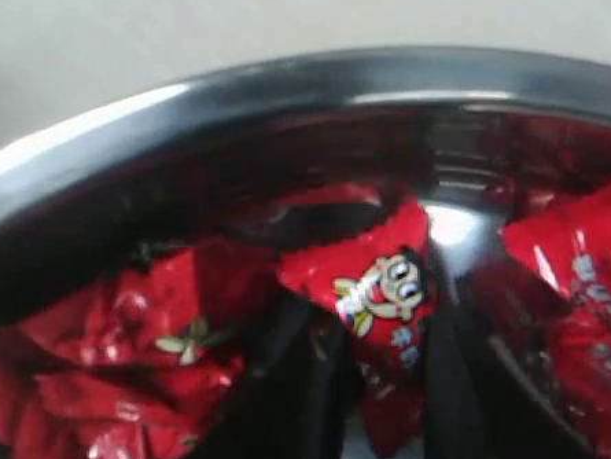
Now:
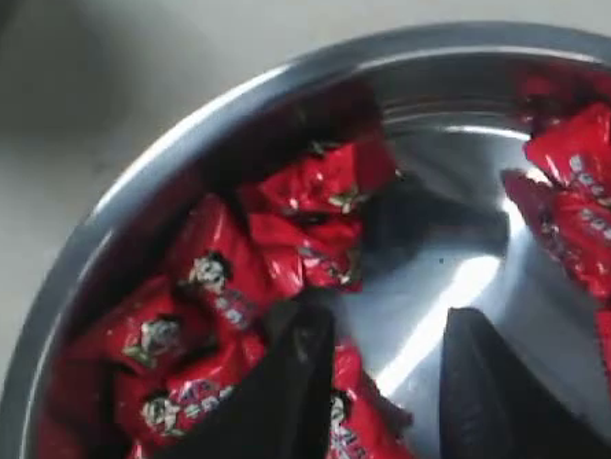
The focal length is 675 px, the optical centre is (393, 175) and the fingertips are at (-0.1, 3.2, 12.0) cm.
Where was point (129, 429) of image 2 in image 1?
out of view
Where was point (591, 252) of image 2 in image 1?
[604, 406]
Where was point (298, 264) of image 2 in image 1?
[137, 439]
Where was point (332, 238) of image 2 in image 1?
[192, 392]
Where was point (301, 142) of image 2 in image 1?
[128, 240]
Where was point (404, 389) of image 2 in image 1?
out of view
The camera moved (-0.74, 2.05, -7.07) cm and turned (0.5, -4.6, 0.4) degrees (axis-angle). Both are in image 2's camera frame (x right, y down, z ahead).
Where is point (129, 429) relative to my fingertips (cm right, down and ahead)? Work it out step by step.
Same point in image 1: out of view, so can't triangulate
Estimated depth ≈ 18.5 cm
Right of the camera = (x − centre x) × depth / focal length = (129 − 393) × 18.5 / 675 = -7.2 cm
Down from the camera = (y − centre y) × depth / focal length = (429 − 175) × 18.5 / 675 = 7.0 cm
From the fingertips = (right, down, depth) − fingertips = (-7.2, 7.0, 18.5) − (-0.1, 3.2, 12.0) = (-7.1, 3.8, 6.5) cm
Between the fingers? no
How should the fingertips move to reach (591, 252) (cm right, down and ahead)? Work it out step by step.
Same point in image 1: (604, 406)
Lens distortion: small
With the camera's turn undone = (604, 406) rotated by (-0.5, 4.6, -0.4) degrees = (668, 418)
Shift in y = 418 − 252 = 166 px
Pixels from centre = 418 − 175 = 243 px
Depth = (focal length × move down − pixels from centre × move ahead) / shift = (675 × 2.05 − 243 × (-7.07)) / 166 = (1383.75 − (-1718.01)) / 166 = 3101.76 / 166 = 18.7 cm
Right of the camera = (x − centre x) × depth / focal length = (591 − 393) × 18.7 / 675 = 5.5 cm
Down from the camera = (y − centre y) × depth / focal length = (252 − 175) × 18.7 / 675 = 2.1 cm
From the fingertips = (right, down, depth) − fingertips = (5.5, 2.1, 18.7) − (-0.1, 3.2, 12.0) = (5.6, -1.1, 6.7) cm
Between the fingers? no
